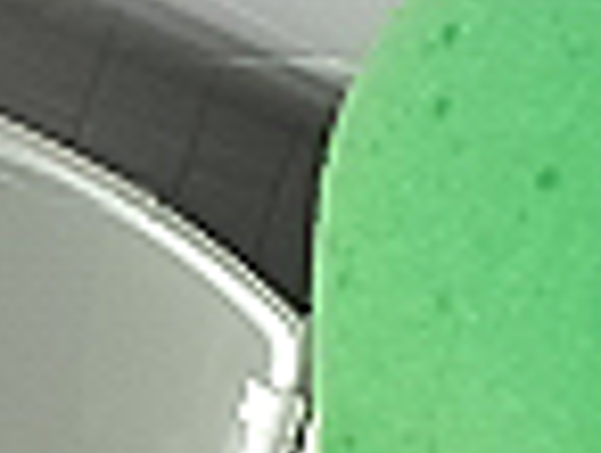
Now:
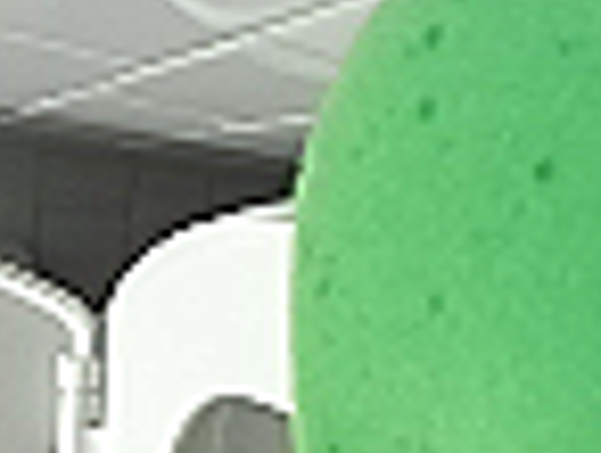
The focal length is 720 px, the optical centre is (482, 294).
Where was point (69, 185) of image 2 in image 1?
[228, 142]
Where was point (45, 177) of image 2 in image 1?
[205, 127]
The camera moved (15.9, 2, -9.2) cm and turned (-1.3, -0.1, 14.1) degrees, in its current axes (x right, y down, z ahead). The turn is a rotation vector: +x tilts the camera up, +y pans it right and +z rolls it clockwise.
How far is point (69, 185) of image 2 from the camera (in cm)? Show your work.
Match in image 1: (228, 142)
Lens distortion: small
With the camera's turn undone = (228, 142) rotated by (1.3, 0.1, -14.1) degrees = (197, 192)
Shift in x = 197 - 69 = 128 px
Pixels from centre = 197 - 482 = -285 px
Depth = (focal length × move right - pixels from centre × move ahead) / shift = (720 × 15.9 - (-285) × (-9.2)) / 128 = (11448 - 2622) / 128 = 8826 / 128 = 69.0 cm
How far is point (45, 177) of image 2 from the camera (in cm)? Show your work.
Match in image 1: (205, 127)
Lens distortion: small
With the camera's turn undone = (205, 127) rotated by (1.3, 0.1, -14.1) degrees = (171, 183)
Shift in x = 171 - 45 = 126 px
Pixels from centre = 171 - 482 = -311 px
Depth = (focal length × move right - pixels from centre × move ahead) / shift = (720 × 15.9 - (-311) × (-9.2)) / 126 = (11448 - 2861.2) / 126 = 8586.8 / 126 = 68.1 cm
